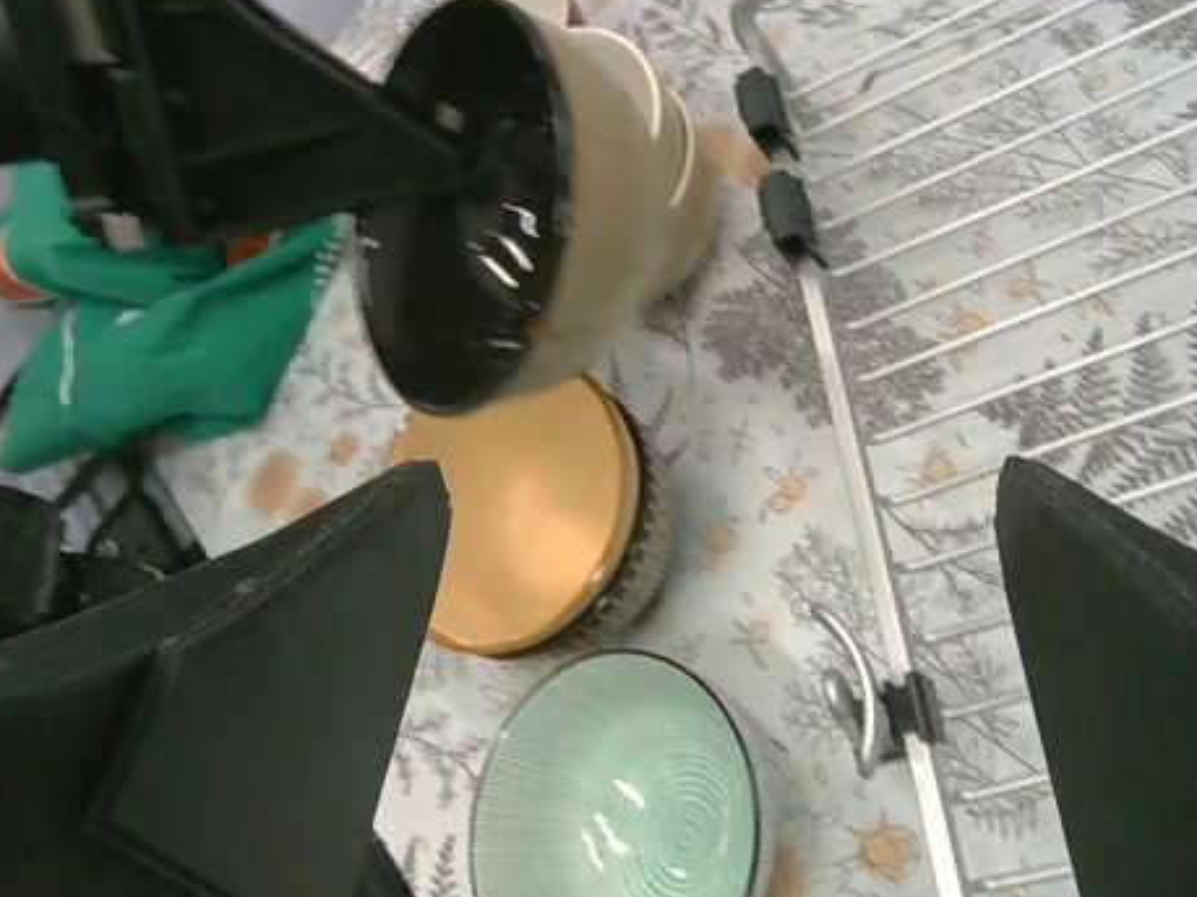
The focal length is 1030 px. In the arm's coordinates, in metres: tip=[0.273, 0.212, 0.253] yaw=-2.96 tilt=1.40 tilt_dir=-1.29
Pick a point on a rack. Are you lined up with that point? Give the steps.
Rack: pixel (1172, 199)
Spot straight below the gripper: (1059, 722)
Gap right in the image ≈ 0.070 m
Gap up in the image ≈ 0.183 m
Image right, in the arm's axes = (cos(yaw), sin(yaw)) = (cos(-2.96), sin(-2.96)) = (-0.984, -0.181)
Image up, in the arm's axes = (-sin(yaw), cos(yaw)) = (0.181, -0.984)
Move = gap right * image right + gap up * image up = 0.070 * (-0.984, -0.181) + 0.183 * (0.181, -0.984) = (-0.036, -0.193) m
New position = tip + move = (0.273, 0.212) + (-0.036, -0.193) = (0.237, 0.019) m
Distance to move = sqrt((-0.036)^2 + (-0.193)^2) = 0.196 m
Lined up (within 0.02 m)? 0.196 >= 0.02, so no
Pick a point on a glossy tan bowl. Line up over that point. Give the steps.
Glossy tan bowl: pixel (561, 530)
Spot straight below the gripper: (1059, 722)
Gap right in the image ≈ -0.179 m
Gap up in the image ≈ 0.082 m
Image right, in the arm's axes = (cos(yaw), sin(yaw)) = (cos(-2.96), sin(-2.96)) = (-0.984, -0.181)
Image up, in the arm's axes = (-sin(yaw), cos(yaw)) = (0.181, -0.984)
Move = gap right * image right + gap up * image up = -0.179 * (-0.984, -0.181) + 0.082 * (0.181, -0.984) = (0.191, -0.048) m
New position = tip + move = (0.273, 0.212) + (0.191, -0.048) = (0.464, 0.164) m
Distance to move = sqrt(0.191^2 + (-0.048)^2) = 0.197 m
Lined up to begin with (within 0.02 m)? 0.197 >= 0.02, so no
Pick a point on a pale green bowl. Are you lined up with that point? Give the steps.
Pale green bowl: pixel (619, 809)
Spot straight below the gripper: (1059, 722)
Gap right in the image ≈ -0.157 m
Gap up in the image ≈ -0.022 m
Image right, in the arm's axes = (cos(yaw), sin(yaw)) = (cos(-2.96), sin(-2.96)) = (-0.984, -0.181)
Image up, in the arm's axes = (-sin(yaw), cos(yaw)) = (0.181, -0.984)
Move = gap right * image right + gap up * image up = -0.157 * (-0.984, -0.181) + (-0.022) * (0.181, -0.984) = (0.151, 0.050) m
New position = tip + move = (0.273, 0.212) + (0.151, 0.050) = (0.424, 0.262) m
Distance to move = sqrt(0.151^2 + 0.050^2) = 0.159 m
Lined up (within 0.02 m)? 0.159 >= 0.02, so no
